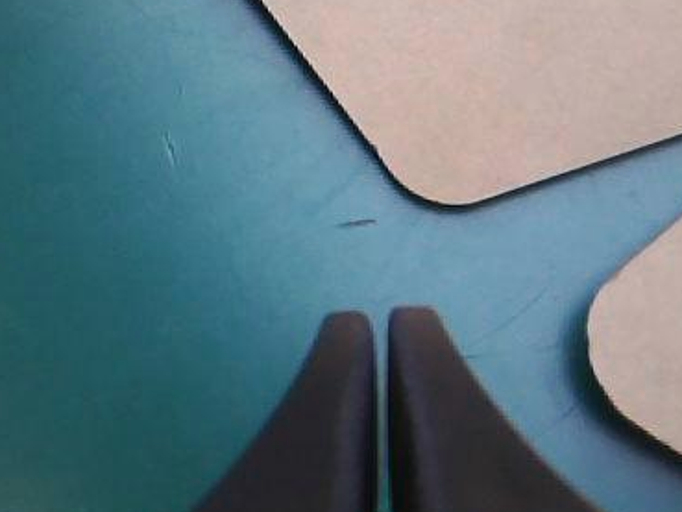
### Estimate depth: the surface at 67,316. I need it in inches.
~8.9 in.

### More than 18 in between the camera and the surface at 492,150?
No.

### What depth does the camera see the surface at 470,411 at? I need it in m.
~0.092 m.

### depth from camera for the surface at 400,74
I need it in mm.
~232 mm.

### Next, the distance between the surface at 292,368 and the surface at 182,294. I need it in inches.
~1.3 in.

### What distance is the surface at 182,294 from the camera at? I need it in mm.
~224 mm.

